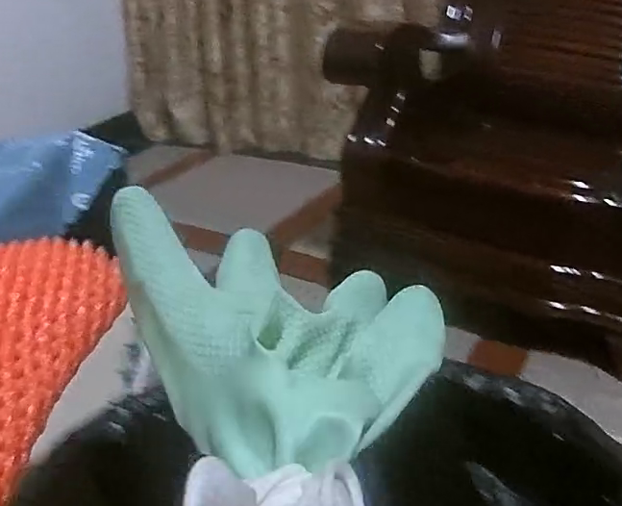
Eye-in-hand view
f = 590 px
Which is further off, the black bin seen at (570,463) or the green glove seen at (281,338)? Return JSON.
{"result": "black bin"}

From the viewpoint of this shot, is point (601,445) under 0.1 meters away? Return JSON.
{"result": false}

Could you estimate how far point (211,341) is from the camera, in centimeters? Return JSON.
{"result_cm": 14.0}

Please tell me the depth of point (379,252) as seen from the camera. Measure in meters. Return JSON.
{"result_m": 1.327}

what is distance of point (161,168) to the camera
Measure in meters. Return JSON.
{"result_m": 2.356}

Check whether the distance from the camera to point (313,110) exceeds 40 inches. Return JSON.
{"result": true}

